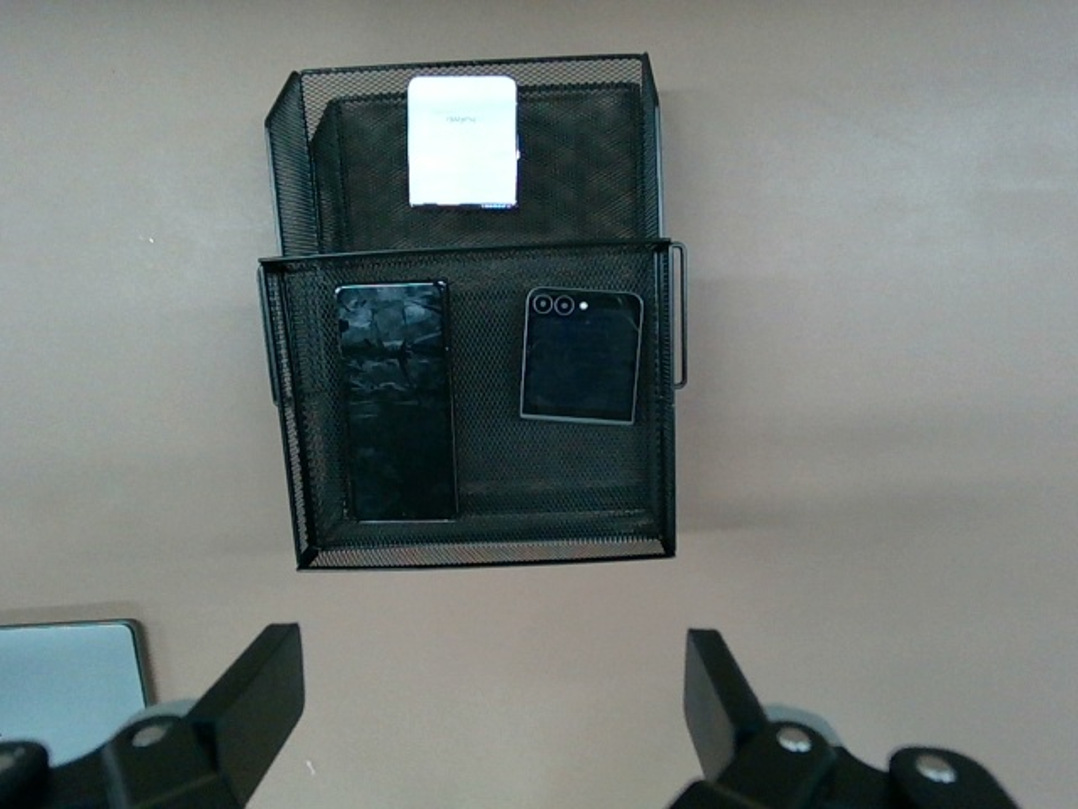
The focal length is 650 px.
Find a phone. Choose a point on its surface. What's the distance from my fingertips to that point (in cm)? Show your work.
Where the fingertips would meet: at (500, 644), depth ≈ 16.4 cm
Phone: at (394, 336), depth ≈ 42.1 cm
Forward = object depth − fingertip depth = 42.1 − 16.4 = 25.7 cm
Right of the fingertips ≈ -8.5 cm
Down from the fingertips ≈ -10.5 cm
Total distance = √(forward² + right² + down²) = √(25.7² + (-8.5)² + (-10.5)²) = 29.0 cm
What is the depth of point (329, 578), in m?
0.583
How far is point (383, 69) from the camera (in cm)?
51.0
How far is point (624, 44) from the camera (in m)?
0.509
